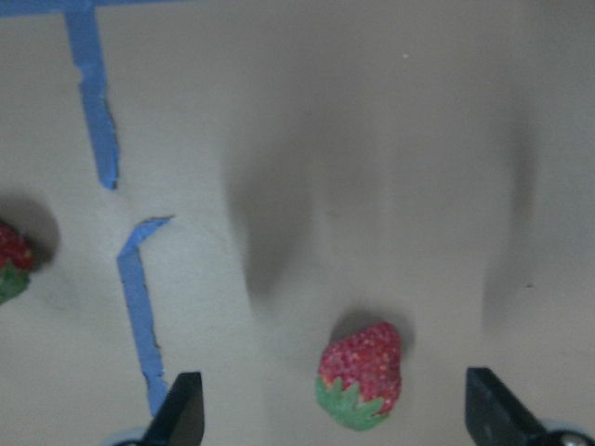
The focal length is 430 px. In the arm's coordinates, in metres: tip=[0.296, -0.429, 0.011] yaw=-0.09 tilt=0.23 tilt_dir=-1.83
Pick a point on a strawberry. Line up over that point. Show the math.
Strawberry: pixel (358, 383)
Where the gripper would land: (331, 379)
Offset right in the picture ≈ 0.008 m
Offset up in the picture ≈ 0.007 m
Picture right, in the arm's axes = (cos(yaw), sin(yaw)) = (cos(-0.09), sin(-0.09)) = (0.996, -0.090)
Picture up, in the arm's axes = (-sin(yaw), cos(yaw)) = (0.090, 0.996)
Move = offset right × picture right + offset up × picture up = 0.008 × (0.996, -0.090) + 0.007 × (0.090, 0.996) = (0.009, 0.006) m
New position = tip + move = (0.296, -0.429) + (0.009, 0.006) = (0.305, -0.423) m
Length of the move = √(0.009² + 0.006²) = 0.011 m
Lined up to begin with (within 0.02 m)? 0.011 < 0.02, so yes
